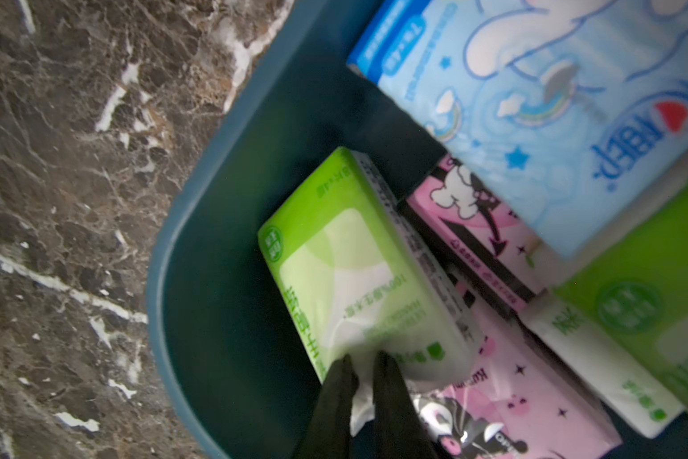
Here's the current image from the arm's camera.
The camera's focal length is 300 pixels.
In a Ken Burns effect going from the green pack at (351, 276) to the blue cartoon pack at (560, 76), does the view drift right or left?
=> right
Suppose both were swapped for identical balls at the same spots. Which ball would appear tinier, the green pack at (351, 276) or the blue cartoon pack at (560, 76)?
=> the green pack
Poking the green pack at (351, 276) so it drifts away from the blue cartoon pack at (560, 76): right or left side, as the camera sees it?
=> right
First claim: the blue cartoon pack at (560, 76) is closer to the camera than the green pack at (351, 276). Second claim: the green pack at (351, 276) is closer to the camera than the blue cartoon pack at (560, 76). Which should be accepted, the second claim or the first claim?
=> the first claim
